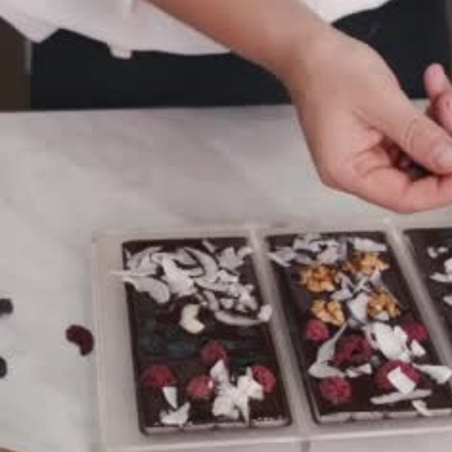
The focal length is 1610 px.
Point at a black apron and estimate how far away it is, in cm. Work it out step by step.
Position in the image: (234, 75)
Edge pixels: (31, 90), (449, 33)
Span in the image = √((449 - 31)² + (90 - 33)²) = 422 px
Actual span ≈ 27.2 cm
Distance = focal length × actual span / span in the image = 1610 × 27.2 / 422 = 103.8 cm
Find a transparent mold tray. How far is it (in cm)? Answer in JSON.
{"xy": [357, 437], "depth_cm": 77.4}
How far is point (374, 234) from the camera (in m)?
0.90
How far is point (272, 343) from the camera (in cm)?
81.9
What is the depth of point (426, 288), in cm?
86.1
